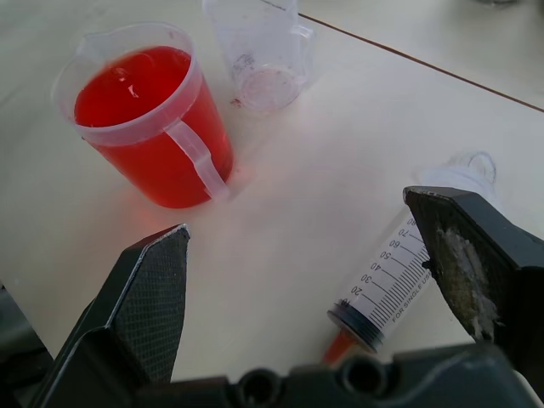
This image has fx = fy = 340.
How far is the surface at 246,256 from where the picture was taken (centimeters)? A rough figure will do. Return JSON.
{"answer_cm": 23}
How far does the surface at 275,310 sit from the surface at 398,31 (centimeters)? A rough figure will do. Return JSON.
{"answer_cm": 28}
For the log: distance between the surface at 294,244 and the surface at 87,82 (centimeters)? A rough figure will do. Return JSON.
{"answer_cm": 17}
From this vantage point, how far off is the surface at 275,310 (centimeters)? A rough figure will do. Return JSON.
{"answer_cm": 21}
If I'm looking through this camera, how far away is the surface at 127,62 (centimeters)? A rough figure will do. Return JSON.
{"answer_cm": 22}
What distance separates the surface at 87,82 from the camera (centimeters)? A rough figure will do. Return JSON.
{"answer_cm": 21}
